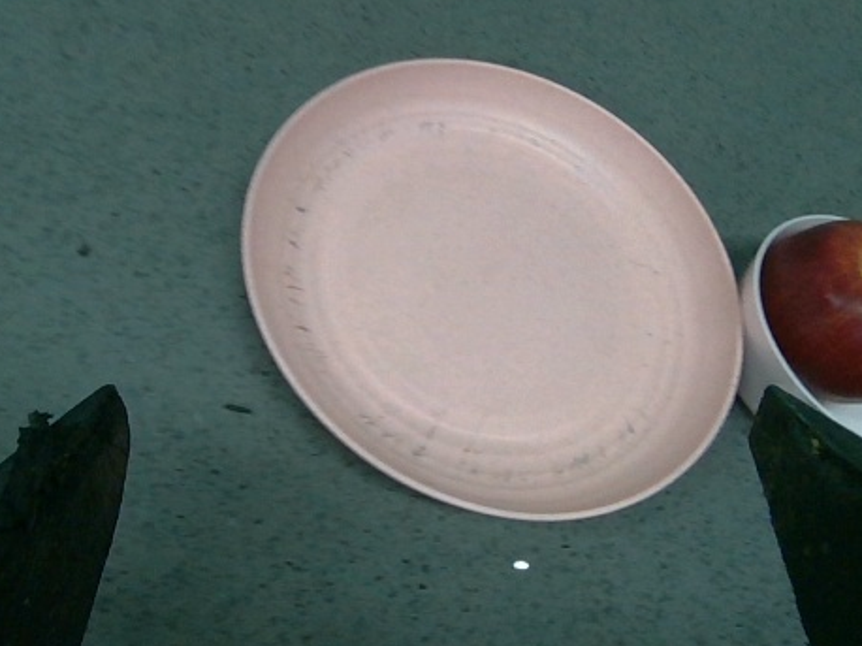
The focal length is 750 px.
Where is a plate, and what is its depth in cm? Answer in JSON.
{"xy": [488, 287], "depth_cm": 34.5}
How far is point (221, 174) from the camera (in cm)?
35.1
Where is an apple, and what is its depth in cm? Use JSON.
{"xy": [859, 307], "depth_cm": 30.5}
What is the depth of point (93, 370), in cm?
29.2
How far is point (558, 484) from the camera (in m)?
0.302
